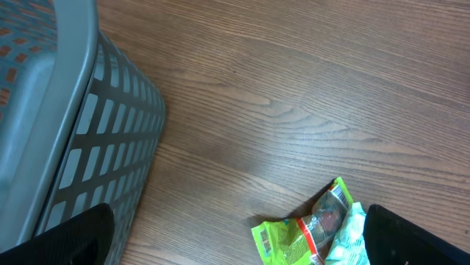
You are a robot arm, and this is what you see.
[request] Is the basket at pixel (73, 110) on the gripper's line, within 3 centimeters?
[reply] no
